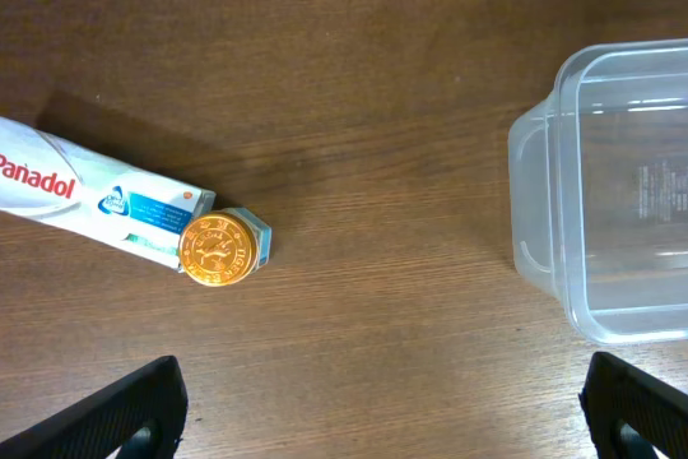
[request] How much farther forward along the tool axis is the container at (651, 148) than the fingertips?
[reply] Something like 20.8 cm.
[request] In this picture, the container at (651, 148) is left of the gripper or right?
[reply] Pretty sure it's right.
